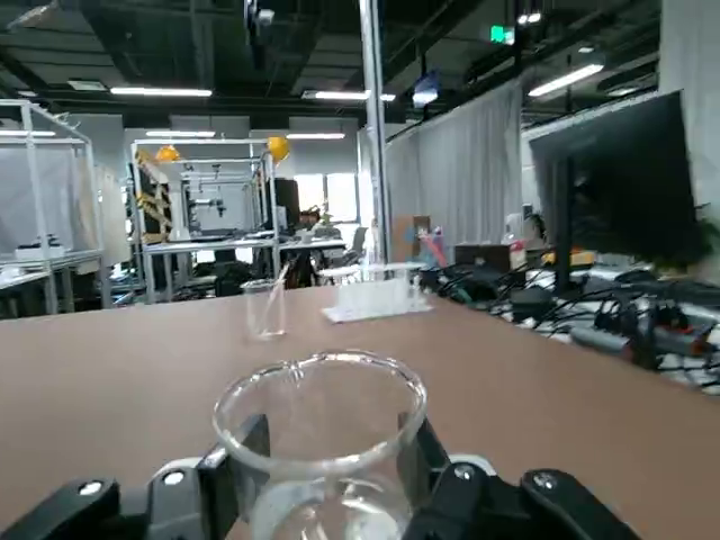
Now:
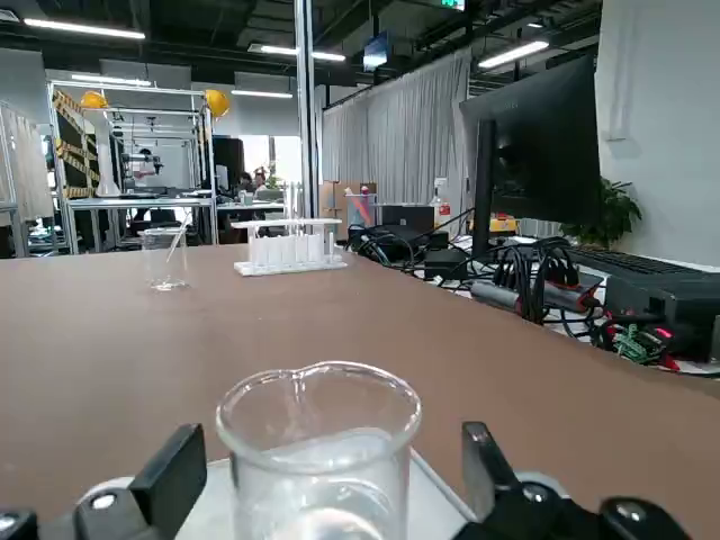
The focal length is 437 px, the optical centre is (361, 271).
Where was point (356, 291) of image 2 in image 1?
[450, 337]
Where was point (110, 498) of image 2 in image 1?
on the gripper
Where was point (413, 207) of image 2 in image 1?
[489, 246]
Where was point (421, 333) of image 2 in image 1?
[534, 384]
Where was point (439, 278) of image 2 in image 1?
[532, 321]
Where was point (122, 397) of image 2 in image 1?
hidden
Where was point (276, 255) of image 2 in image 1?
[363, 301]
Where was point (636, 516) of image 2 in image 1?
on the gripper
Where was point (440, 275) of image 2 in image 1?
[532, 317]
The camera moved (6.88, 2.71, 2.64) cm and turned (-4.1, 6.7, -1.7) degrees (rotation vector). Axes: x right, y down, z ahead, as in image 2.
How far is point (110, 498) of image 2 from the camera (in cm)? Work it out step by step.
Same point in image 1: it moves with the camera, so can't triangulate
Estimated depth ≈ 9.6 cm
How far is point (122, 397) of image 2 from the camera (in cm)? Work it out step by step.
Same point in image 1: hidden, so can't triangulate
Estimated depth ≈ 35.8 cm
